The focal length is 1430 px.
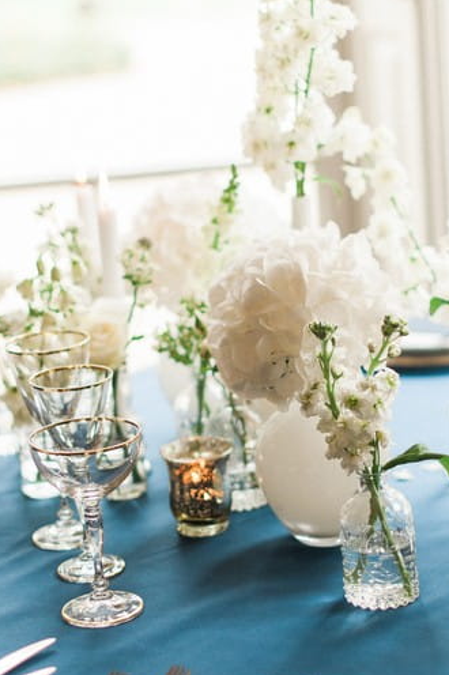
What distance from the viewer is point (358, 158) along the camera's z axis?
5.51 feet

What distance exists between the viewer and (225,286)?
133 cm

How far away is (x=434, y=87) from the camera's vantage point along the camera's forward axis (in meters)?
3.45

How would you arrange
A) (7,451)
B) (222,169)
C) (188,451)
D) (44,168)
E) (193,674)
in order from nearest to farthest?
(193,674)
(188,451)
(7,451)
(222,169)
(44,168)

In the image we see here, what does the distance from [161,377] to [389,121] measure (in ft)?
5.89

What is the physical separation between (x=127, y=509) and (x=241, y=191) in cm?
39

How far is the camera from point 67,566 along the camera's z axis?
144cm

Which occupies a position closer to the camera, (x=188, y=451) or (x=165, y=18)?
(x=188, y=451)

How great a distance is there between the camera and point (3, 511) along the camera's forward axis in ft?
5.36

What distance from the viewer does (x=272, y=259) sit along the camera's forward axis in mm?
1300

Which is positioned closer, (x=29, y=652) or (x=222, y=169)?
(x=29, y=652)

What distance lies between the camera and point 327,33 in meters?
1.50

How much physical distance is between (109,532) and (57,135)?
8.68m

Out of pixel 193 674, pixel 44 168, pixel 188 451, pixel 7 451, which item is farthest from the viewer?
pixel 44 168

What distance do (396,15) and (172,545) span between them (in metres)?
2.23

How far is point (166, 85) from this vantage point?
10.4 metres

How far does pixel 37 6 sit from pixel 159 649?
30.5 feet

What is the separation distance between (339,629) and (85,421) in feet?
1.01

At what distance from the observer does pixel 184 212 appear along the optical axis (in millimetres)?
1607

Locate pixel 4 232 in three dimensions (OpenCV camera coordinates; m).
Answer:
(-1.30, -0.62, 8.49)

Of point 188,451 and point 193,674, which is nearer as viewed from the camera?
point 193,674

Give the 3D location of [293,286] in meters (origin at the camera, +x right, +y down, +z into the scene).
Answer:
(0.06, -0.05, 1.29)

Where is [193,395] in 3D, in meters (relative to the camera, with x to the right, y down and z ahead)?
(-0.04, 0.07, 1.67)
